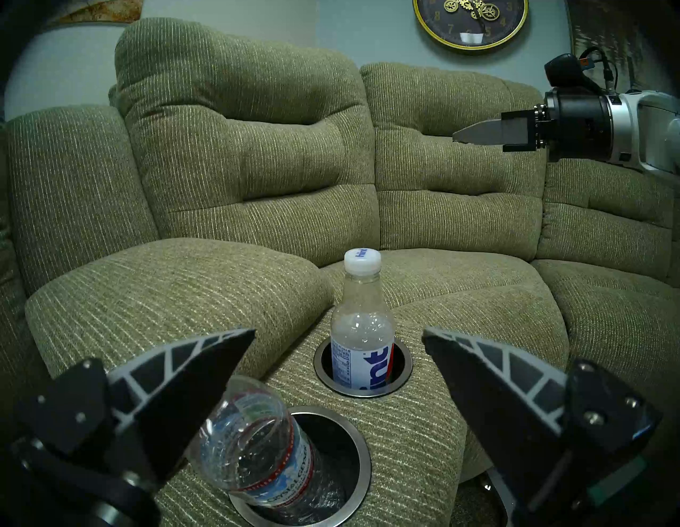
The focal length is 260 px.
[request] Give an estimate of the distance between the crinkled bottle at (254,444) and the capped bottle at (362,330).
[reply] About 5.6 inches.
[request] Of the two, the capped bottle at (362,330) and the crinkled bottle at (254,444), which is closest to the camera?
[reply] The crinkled bottle.
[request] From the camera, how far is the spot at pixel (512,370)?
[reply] About 2.7 inches.
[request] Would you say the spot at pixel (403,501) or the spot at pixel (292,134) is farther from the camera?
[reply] The spot at pixel (292,134).
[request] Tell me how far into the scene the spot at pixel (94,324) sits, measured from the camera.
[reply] About 7.4 inches.
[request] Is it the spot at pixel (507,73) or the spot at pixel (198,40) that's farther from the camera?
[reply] The spot at pixel (507,73).
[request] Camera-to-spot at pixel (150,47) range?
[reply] About 16.4 inches.
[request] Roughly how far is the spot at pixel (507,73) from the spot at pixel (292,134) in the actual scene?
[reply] About 48.5 inches.
